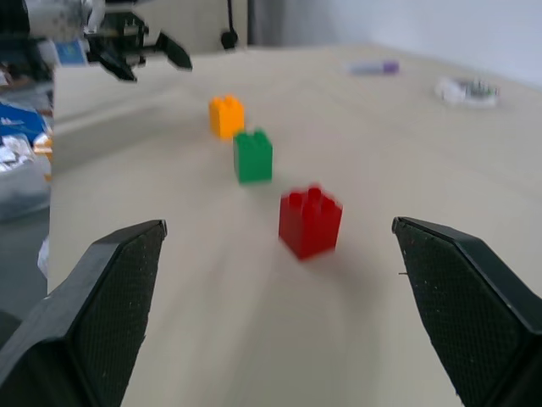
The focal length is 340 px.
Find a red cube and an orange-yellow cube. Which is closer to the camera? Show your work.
Red cube: pixel (309, 222), depth ≈ 21.2 cm
Orange-yellow cube: pixel (226, 110), depth ≈ 37.2 cm
Depths: 21.2 < 37.2
Answer: red cube
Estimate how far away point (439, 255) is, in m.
0.08
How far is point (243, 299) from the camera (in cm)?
20.4
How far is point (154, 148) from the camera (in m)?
0.36
